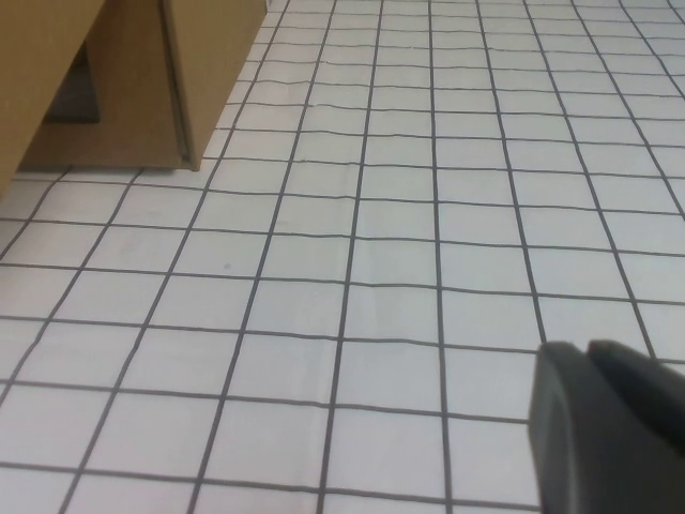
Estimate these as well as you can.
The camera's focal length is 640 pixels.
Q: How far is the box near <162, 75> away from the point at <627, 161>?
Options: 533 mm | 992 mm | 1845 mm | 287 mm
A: 287 mm
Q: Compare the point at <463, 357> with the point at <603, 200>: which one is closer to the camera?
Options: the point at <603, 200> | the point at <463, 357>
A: the point at <463, 357>
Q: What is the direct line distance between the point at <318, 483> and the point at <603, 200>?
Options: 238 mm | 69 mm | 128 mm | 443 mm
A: 238 mm
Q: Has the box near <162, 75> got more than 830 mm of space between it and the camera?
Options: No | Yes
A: No
